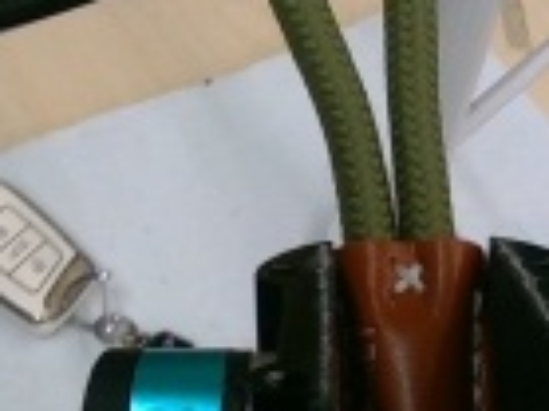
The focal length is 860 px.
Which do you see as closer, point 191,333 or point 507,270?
point 507,270

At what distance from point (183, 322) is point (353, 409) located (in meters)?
0.255

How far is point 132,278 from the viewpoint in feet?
1.156

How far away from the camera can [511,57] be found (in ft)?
1.479

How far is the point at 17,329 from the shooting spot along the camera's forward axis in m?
0.339

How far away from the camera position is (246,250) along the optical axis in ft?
1.181

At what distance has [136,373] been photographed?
8.3 centimetres

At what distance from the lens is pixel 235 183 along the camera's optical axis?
379mm

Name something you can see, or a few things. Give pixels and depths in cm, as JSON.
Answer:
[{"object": "keychain", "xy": [404, 385], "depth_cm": 9.1}]

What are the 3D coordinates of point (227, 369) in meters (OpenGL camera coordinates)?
(-0.005, -0.016, -0.084)

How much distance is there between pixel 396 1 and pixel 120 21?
37.4cm

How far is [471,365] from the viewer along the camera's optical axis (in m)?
0.095

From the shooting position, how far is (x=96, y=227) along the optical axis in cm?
36.6

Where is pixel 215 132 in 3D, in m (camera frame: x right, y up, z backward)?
(-0.026, 0.032, -0.395)

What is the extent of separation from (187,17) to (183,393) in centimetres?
39.5

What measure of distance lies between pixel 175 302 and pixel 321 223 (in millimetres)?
71
